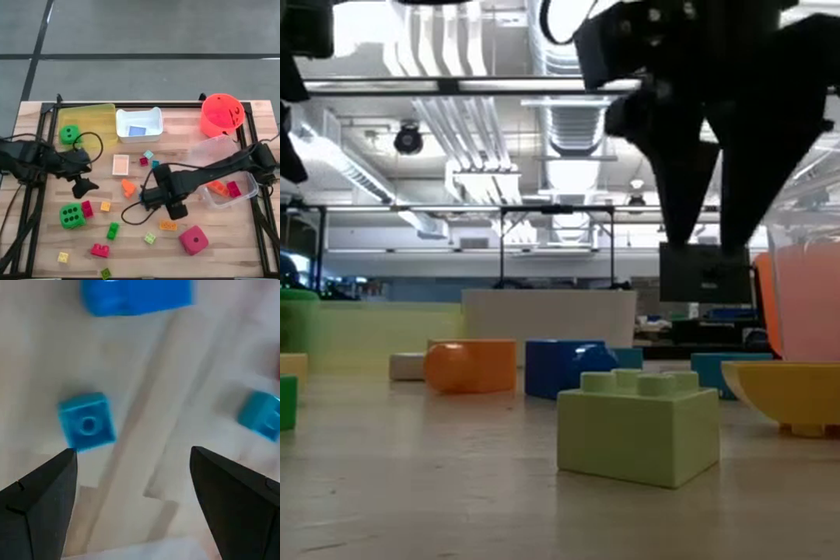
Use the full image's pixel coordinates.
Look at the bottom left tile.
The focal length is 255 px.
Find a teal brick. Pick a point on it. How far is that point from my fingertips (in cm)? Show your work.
Where the fingertips would meet: at (140, 461), depth ≈ 10.9 cm
Teal brick: at (88, 422), depth ≈ 16.7 cm
Ahead = object depth - fingertip depth = 16.7 - 10.9 = 5.8 cm
Right of the fingertips ≈ -2.9 cm
Down from the fingertips ≈ -1.6 cm
Straight-line distance = √(ahead² + right² + down²) = √(5.8² + (-2.9)² + (-1.6)²) = 6.7 cm
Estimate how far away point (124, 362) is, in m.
0.180
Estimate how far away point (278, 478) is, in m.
0.262
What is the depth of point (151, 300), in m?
0.139
